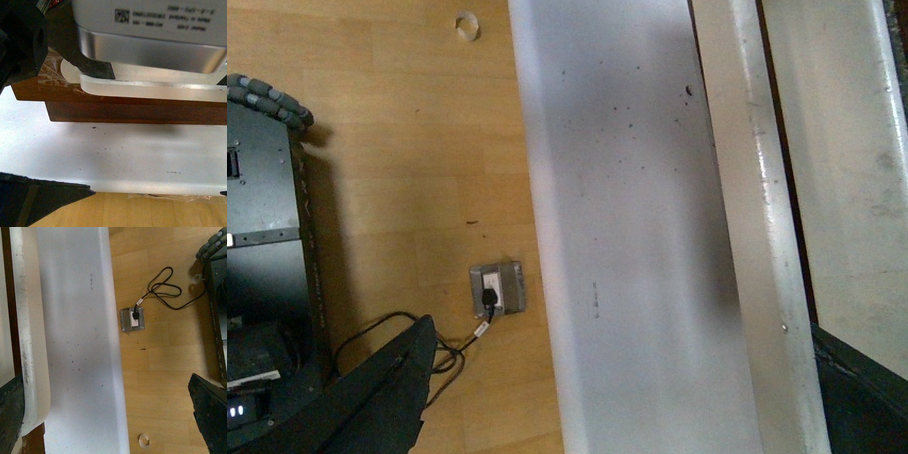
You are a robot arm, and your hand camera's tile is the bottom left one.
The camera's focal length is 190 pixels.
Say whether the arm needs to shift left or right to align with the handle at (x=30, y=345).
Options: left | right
left
